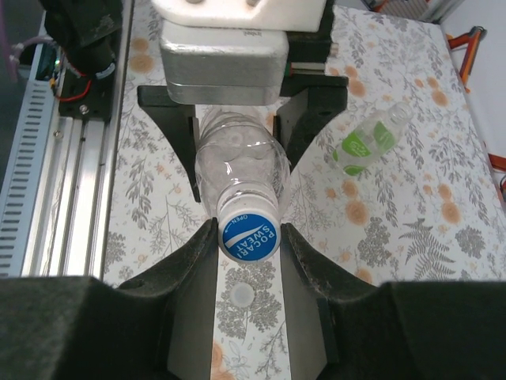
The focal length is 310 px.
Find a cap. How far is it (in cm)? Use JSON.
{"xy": [248, 226], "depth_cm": 13.7}
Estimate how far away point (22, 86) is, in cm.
45.6
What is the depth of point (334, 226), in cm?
49.8
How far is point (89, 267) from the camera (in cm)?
39.4
